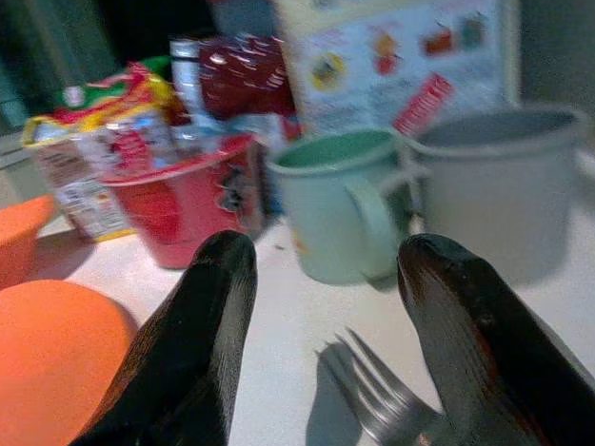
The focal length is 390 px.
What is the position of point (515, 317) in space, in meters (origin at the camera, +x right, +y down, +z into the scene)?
(0.036, 0.016, 0.064)

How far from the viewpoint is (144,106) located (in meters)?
0.368

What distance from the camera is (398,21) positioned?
0.242 meters

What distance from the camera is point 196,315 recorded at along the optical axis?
0.065 m

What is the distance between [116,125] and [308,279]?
0.247 metres

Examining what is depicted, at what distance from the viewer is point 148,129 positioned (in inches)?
14.56

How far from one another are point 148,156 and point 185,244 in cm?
12.9

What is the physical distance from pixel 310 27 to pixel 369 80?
0.171ft

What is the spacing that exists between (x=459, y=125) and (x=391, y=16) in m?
0.081

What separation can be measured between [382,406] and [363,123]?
0.185m

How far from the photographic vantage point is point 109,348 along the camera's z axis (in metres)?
0.216

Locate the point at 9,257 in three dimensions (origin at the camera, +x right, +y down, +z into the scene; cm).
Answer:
(-23.7, 2.8, 31.5)

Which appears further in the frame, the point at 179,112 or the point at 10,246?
the point at 179,112

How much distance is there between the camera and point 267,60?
1.073 feet

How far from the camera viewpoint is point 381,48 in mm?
250

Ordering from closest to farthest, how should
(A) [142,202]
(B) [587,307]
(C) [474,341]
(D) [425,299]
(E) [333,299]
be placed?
(C) [474,341]
(D) [425,299]
(B) [587,307]
(E) [333,299]
(A) [142,202]

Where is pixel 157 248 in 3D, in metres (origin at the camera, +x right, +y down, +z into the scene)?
(-0.111, 0.020, 0.305)

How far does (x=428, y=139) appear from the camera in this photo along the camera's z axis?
240 millimetres

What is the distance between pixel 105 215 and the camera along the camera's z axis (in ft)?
1.326

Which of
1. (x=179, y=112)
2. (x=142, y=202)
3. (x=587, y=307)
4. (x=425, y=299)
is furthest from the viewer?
(x=179, y=112)

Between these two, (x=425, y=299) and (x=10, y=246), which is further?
(x=10, y=246)

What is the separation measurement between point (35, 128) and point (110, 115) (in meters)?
0.085

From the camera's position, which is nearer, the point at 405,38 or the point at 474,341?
the point at 474,341
